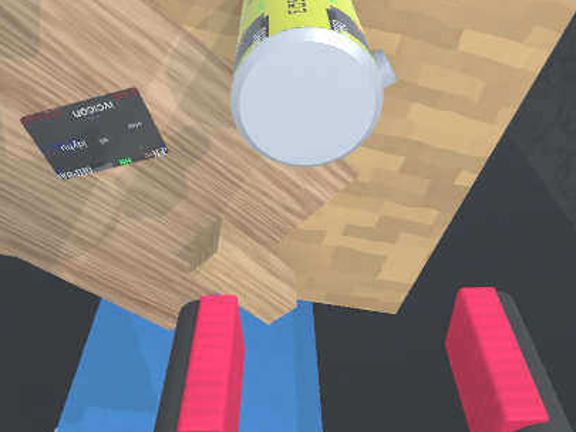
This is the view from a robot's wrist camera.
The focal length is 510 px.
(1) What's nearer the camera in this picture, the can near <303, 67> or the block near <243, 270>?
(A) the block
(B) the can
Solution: B
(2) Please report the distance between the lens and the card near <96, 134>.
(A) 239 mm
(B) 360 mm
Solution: B
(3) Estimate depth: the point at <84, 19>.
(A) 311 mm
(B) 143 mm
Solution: A
